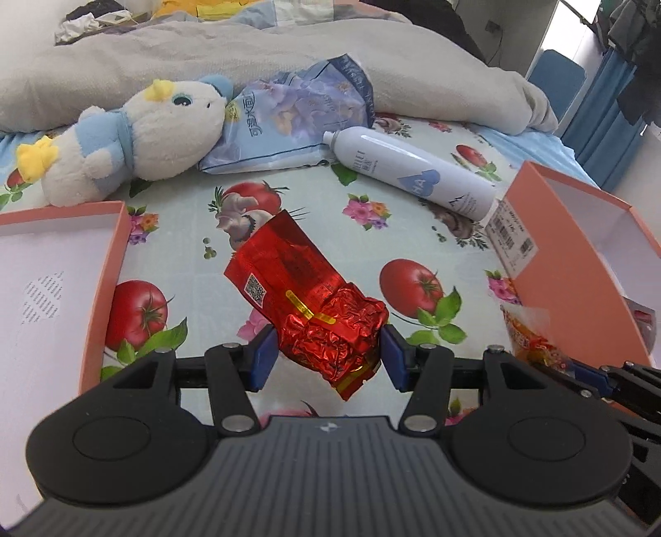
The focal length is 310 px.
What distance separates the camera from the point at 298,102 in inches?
14.24

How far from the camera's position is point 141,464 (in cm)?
4.1

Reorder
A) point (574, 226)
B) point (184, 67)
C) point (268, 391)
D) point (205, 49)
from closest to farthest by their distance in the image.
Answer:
point (268, 391), point (574, 226), point (184, 67), point (205, 49)

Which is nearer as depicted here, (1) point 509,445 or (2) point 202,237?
(1) point 509,445

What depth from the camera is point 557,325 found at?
0.247 meters

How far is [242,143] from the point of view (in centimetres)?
33.1

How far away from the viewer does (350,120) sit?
381 millimetres

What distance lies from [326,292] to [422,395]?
91 millimetres

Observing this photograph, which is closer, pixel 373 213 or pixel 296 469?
pixel 296 469

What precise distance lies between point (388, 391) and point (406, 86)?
0.531 metres

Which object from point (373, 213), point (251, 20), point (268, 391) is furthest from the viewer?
point (251, 20)

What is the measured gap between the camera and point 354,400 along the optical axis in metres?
0.211

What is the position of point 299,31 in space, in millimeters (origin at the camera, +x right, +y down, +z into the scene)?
(-80, -597, 644)

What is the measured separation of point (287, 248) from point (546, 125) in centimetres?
108.3

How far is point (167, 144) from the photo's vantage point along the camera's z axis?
26.2cm

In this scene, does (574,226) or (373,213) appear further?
(373,213)

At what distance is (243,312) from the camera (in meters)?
0.241

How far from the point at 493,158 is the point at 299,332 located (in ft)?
1.858

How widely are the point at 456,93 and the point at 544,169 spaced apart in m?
0.342

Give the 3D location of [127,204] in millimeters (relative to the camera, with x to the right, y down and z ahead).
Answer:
(-227, -62, 289)

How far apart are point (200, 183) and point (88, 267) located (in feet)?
0.528

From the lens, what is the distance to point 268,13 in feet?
2.184

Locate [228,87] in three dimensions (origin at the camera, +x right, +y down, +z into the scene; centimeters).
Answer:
(-13.2, -22.4, 34.2)
